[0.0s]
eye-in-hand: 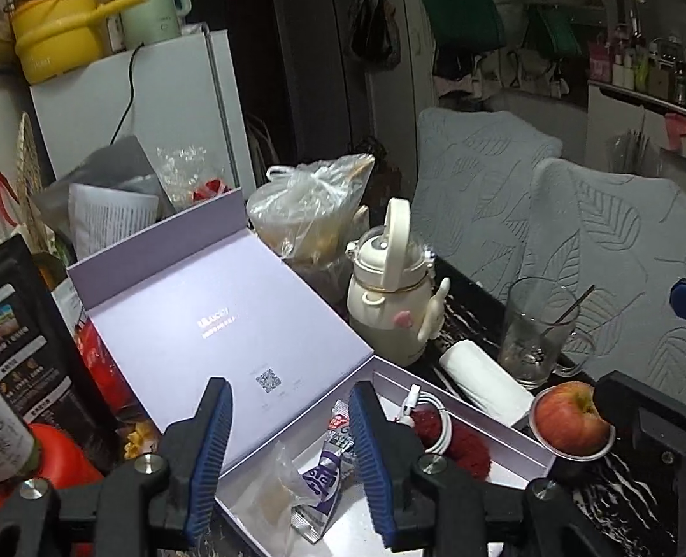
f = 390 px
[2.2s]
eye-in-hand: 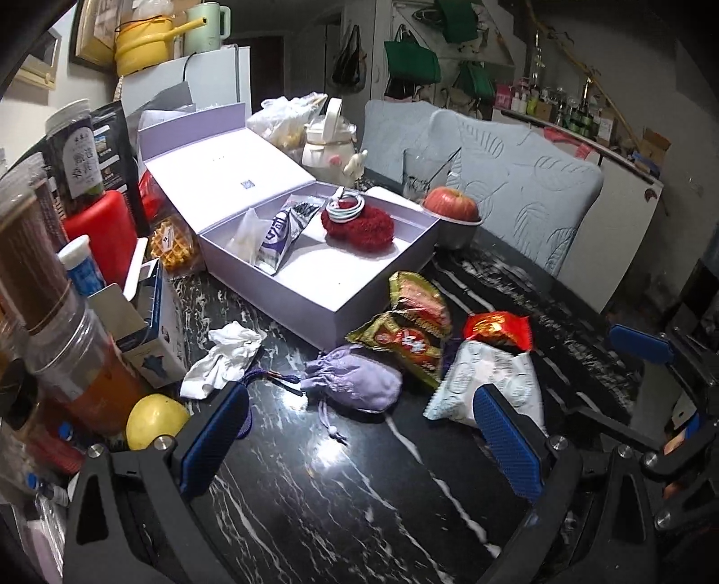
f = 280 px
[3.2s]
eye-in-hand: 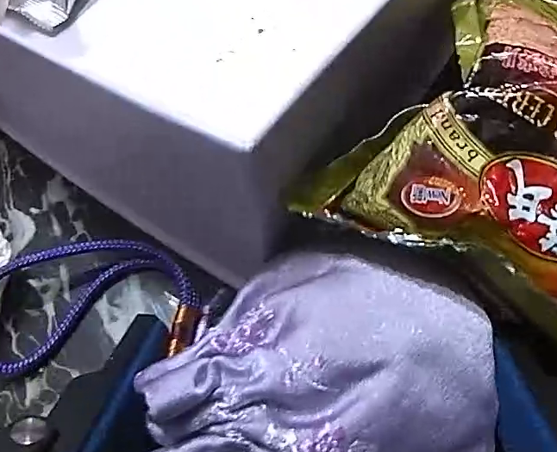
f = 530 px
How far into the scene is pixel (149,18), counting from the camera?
7.4 inches.
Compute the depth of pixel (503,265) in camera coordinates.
3.6 inches.
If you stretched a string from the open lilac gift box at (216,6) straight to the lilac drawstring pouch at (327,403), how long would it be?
6.2 inches.
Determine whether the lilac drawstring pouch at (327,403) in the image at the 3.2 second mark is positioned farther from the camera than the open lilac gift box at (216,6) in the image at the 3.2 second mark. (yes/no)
No.
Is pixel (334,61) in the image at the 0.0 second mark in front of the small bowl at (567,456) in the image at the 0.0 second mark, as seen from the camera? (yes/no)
No.
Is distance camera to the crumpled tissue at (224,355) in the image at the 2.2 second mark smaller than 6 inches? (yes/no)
No.
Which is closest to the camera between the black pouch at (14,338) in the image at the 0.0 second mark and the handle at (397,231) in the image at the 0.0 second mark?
The black pouch.
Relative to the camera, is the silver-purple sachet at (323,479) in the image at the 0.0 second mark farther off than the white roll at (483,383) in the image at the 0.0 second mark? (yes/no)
No.
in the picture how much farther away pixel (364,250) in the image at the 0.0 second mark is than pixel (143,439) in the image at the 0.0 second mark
3.6 inches.
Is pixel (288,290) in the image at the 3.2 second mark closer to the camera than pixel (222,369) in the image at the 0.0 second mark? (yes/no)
Yes.
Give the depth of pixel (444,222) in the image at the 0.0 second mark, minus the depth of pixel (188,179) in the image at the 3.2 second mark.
33.3 inches.
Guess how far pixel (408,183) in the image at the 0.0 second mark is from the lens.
91.8 inches.
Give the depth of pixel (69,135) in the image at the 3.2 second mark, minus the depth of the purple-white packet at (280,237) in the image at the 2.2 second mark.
-7.9 inches.
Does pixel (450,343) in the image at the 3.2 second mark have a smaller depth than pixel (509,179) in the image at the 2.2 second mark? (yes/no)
Yes.
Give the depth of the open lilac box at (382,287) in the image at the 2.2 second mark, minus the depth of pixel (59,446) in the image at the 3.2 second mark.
7.4 inches.
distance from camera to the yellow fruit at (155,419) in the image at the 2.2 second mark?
5.4 inches.
